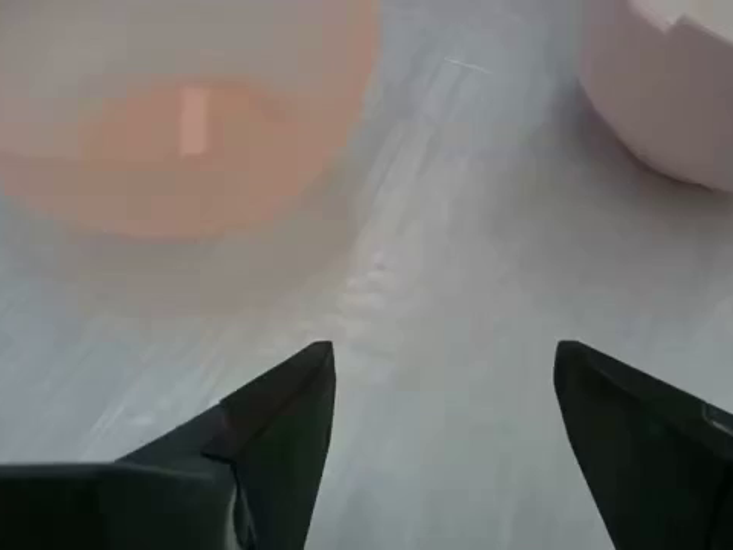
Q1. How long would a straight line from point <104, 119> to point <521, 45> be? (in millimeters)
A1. approximately 260 mm

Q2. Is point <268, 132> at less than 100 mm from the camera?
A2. no

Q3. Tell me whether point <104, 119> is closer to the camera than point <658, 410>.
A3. no

